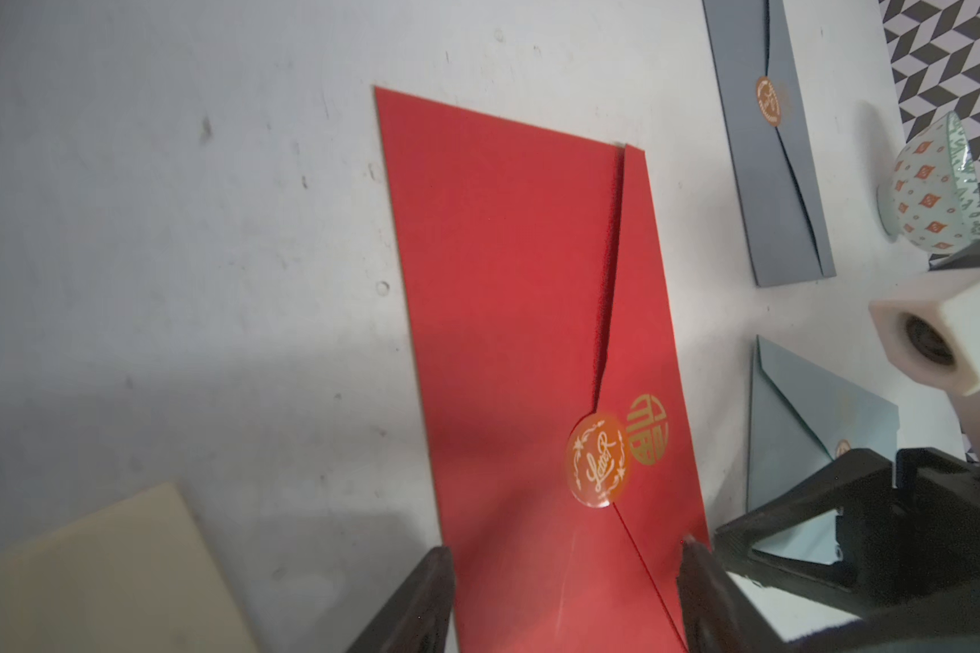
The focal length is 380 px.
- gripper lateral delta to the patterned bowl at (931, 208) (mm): right 320
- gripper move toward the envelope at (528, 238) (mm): left 6 / up 55 / forward 74
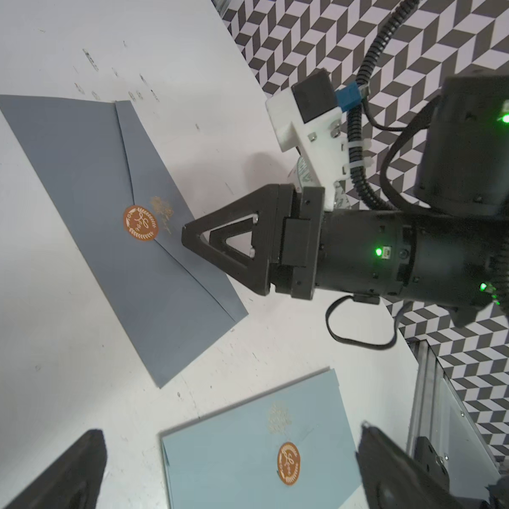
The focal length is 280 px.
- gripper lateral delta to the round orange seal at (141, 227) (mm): left 64
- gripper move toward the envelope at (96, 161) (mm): left 100 / up 59 / forward 186
